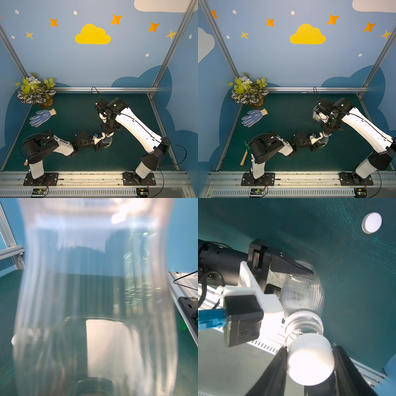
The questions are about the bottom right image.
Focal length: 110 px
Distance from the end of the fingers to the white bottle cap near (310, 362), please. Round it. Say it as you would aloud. one centimetre
